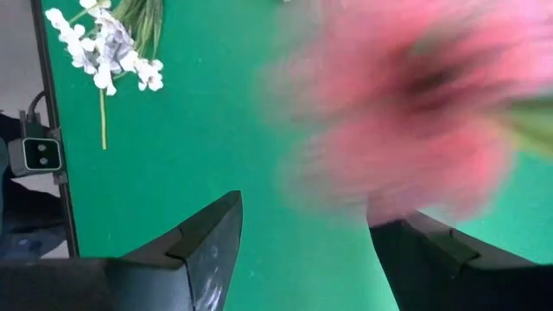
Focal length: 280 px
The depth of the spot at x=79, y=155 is 39.3 centimetres.
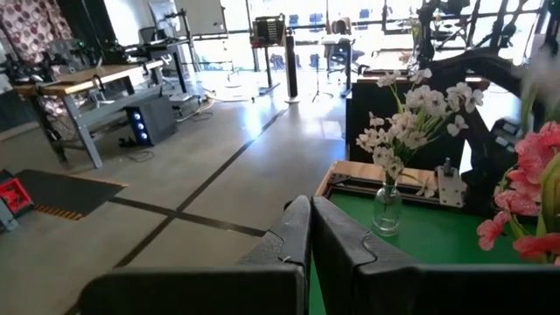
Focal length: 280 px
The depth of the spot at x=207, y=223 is 204.6 centimetres.
